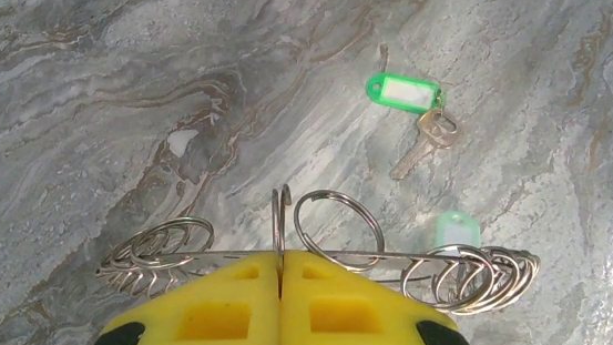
**Question:** What depth does the camera see the key at <439, 132> at in centimetres?
**Answer:** It's about 26.3 cm away.

**Question:** Give an estimate of the distance between the bright green tag at <390, 90> and the key at <439, 132>. Answer in centimetres.
**Answer:** Roughly 4.1 cm in a straight line.

